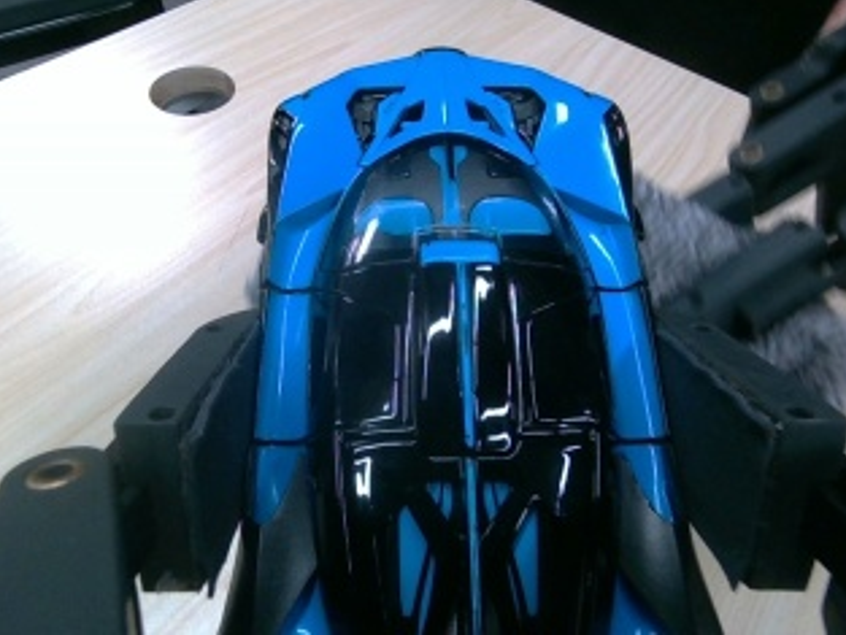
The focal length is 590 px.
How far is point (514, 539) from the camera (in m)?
0.074
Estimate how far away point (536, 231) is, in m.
0.085
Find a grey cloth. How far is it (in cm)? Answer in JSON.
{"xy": [809, 344], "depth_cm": 12.4}
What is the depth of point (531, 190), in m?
0.088
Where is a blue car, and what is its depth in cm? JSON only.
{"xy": [463, 509], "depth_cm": 7.5}
